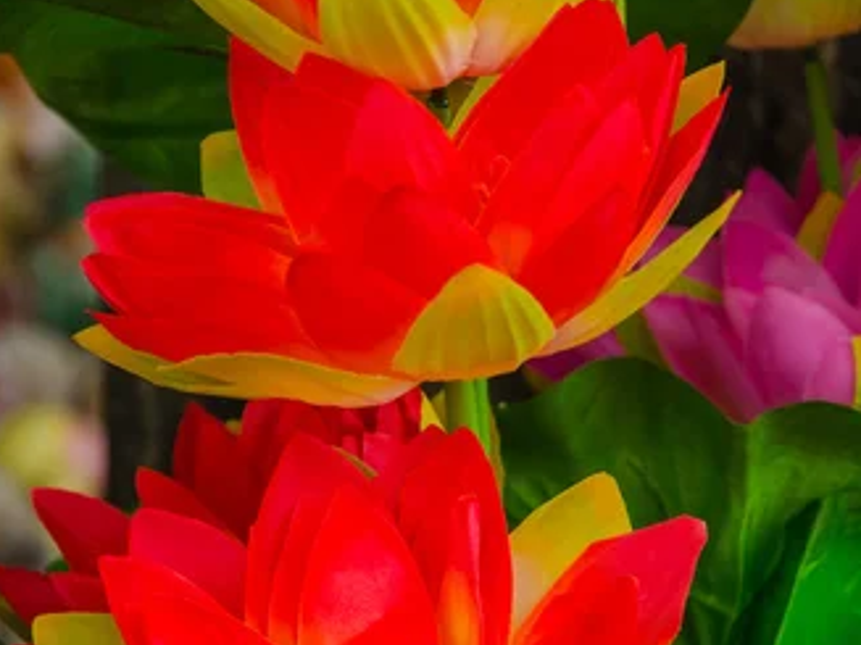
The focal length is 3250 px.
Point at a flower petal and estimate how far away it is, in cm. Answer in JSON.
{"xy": [251, 375], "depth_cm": 71.9}
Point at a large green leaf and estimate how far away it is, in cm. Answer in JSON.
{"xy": [80, 51], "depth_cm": 91.2}
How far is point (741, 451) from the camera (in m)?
0.807
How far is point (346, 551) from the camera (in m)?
0.684
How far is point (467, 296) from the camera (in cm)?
69.8
